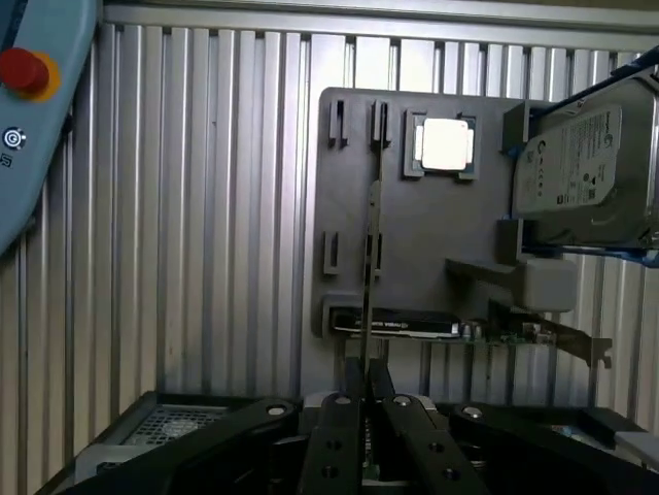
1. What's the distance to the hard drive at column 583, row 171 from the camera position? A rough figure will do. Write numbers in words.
Twenty-six centimetres.
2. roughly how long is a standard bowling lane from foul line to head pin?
It's 60 feet, or about 18.3 m.
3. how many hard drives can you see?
There is one hard drive.
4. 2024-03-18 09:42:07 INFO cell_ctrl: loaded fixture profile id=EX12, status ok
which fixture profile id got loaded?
The loaded fixture profile id is EX12.
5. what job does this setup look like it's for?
assembling a computer
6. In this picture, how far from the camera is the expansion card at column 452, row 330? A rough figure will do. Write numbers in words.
Twenty-nine centimetres.
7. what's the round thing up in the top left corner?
It's a red push button on a yellow base, like an emergency stop.
